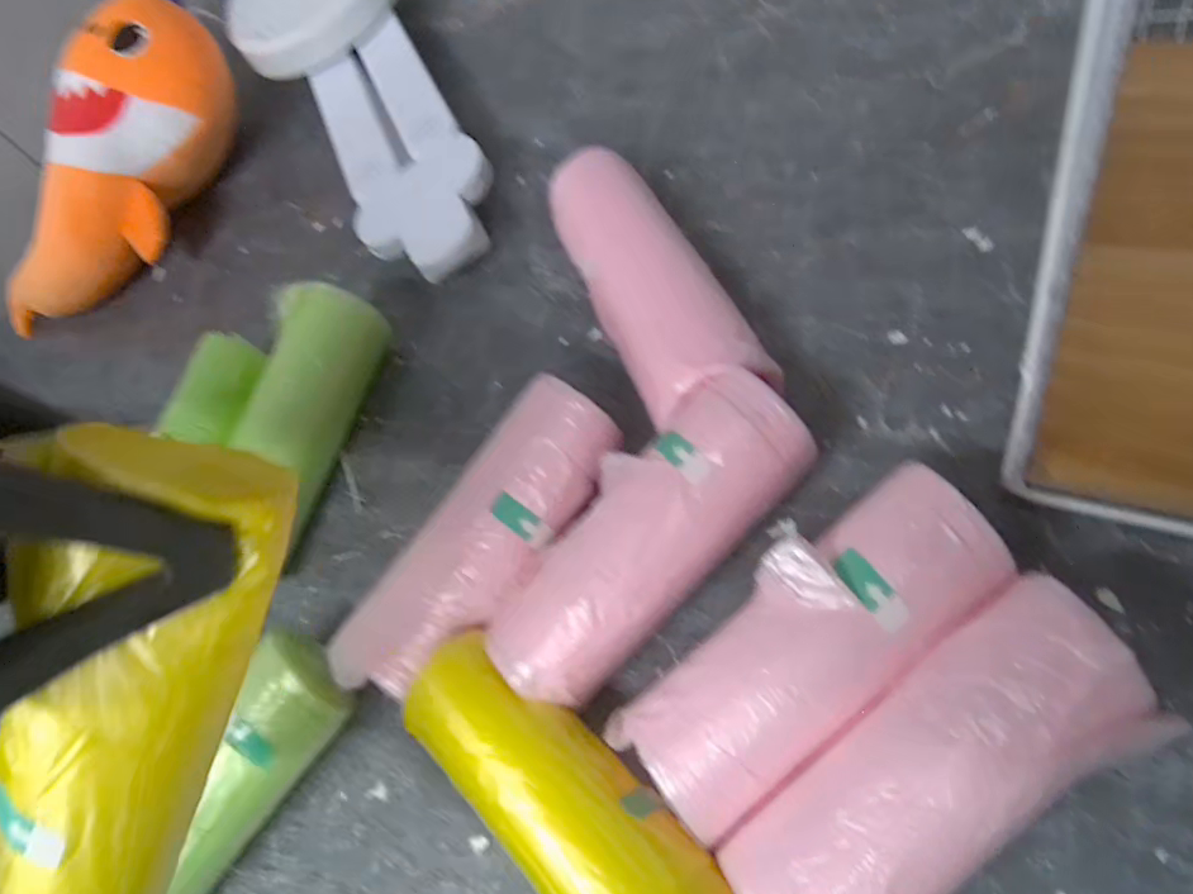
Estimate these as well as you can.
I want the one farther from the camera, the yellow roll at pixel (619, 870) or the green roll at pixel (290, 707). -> The green roll
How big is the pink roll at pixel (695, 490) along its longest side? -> 5.5 inches
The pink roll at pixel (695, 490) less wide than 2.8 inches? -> Yes
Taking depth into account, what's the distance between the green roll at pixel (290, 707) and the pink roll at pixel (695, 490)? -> 7.1 inches
